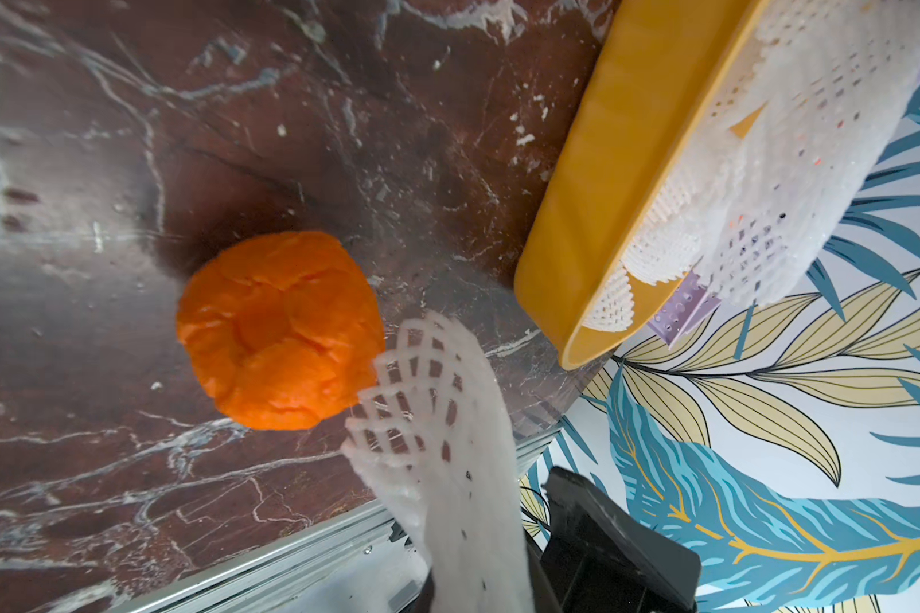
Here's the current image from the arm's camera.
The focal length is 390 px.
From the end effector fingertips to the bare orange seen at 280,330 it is 3.0 in.
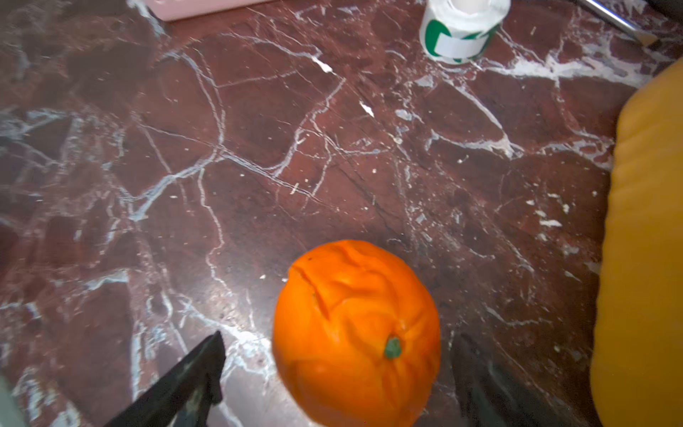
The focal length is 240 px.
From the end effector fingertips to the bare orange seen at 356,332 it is 0.7 in.
